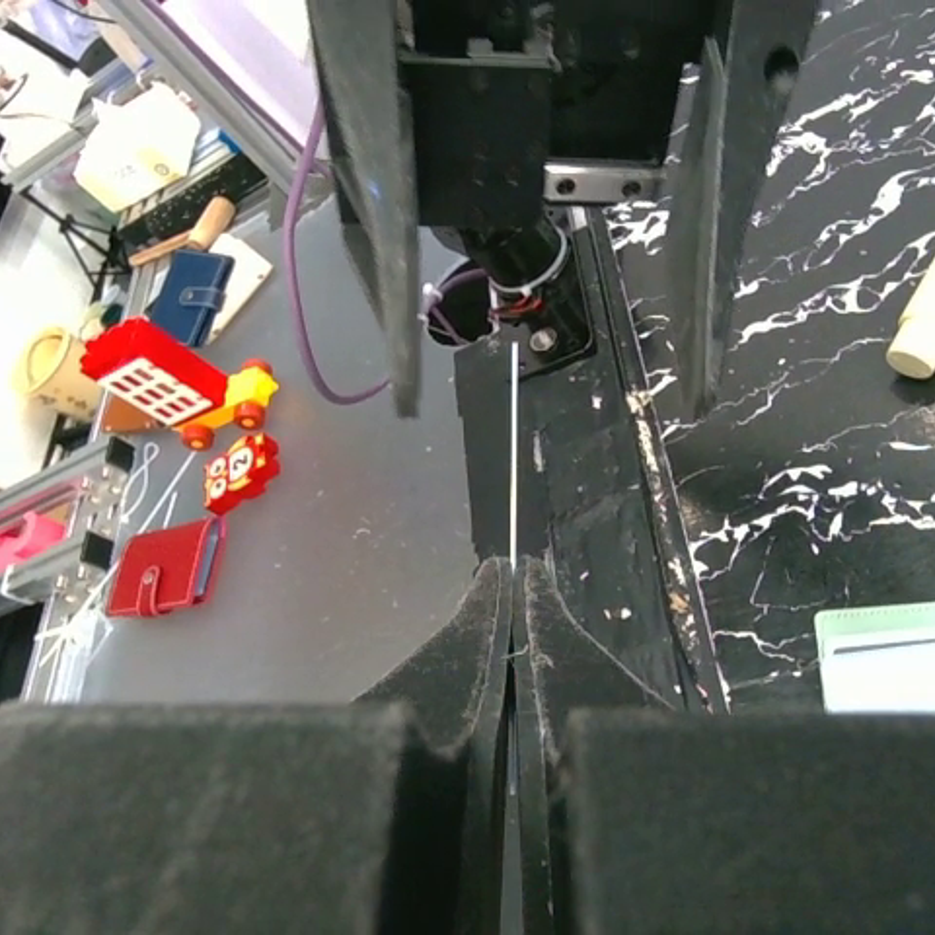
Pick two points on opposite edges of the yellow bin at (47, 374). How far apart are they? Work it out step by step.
True size ≈ 22.6 cm
Edge pixels: (48, 405), (78, 339)
Apparent size = √((78 - 48)² + (405 - 339)²) = 72 px
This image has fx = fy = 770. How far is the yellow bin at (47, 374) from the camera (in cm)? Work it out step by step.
Depth = focal length · true size / apparent size = 770 · 22.6 / 72 = 241.7 cm
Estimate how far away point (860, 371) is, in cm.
42.6
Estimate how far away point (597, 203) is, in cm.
23.2
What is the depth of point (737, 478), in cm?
43.3
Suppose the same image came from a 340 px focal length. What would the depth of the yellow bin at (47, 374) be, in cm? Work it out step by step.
Depth = focal length · true size / apparent size = 340 · 22.6 / 72 = 106.7 cm
